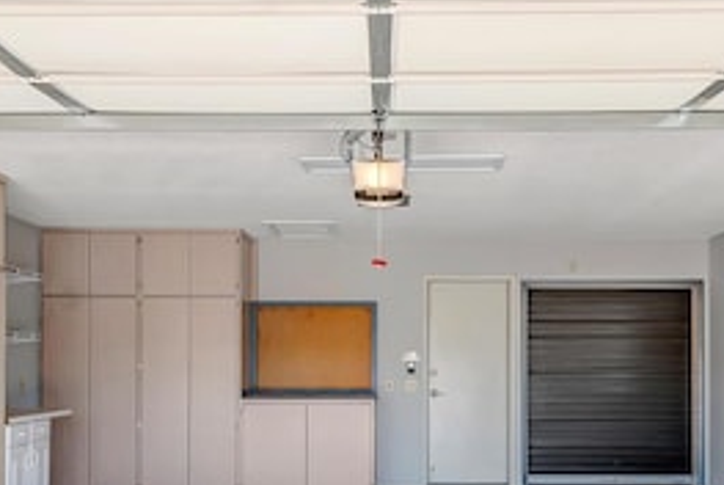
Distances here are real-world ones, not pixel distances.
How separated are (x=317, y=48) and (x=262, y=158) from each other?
2126 millimetres

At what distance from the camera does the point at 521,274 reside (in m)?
8.18

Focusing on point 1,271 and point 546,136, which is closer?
point 546,136

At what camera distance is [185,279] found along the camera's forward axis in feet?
24.3

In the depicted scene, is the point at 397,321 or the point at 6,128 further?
the point at 397,321

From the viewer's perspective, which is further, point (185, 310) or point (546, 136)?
point (185, 310)

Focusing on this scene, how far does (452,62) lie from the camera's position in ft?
9.57

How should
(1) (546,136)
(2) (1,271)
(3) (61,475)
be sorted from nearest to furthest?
(1) (546,136), (2) (1,271), (3) (61,475)

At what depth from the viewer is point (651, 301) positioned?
326 inches

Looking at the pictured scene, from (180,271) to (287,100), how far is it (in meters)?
4.33

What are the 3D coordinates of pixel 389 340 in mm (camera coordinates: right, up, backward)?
(272, -964, -8096)

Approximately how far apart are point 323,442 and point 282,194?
2525mm

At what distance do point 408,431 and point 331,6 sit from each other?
6084 mm

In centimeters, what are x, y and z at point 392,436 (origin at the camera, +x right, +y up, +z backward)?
(30, -189, -797)

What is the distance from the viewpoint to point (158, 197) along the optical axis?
6.04 meters

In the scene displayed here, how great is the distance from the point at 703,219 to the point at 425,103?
4.20 m

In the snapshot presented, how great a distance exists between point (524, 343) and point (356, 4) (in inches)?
243

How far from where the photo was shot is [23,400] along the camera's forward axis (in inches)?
273

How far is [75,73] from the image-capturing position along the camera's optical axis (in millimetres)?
3041

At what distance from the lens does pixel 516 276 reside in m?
8.18

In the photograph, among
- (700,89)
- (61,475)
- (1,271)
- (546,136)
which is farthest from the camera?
(61,475)

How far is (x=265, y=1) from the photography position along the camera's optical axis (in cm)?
240

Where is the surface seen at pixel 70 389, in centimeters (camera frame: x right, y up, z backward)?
(-253, -130, -728)
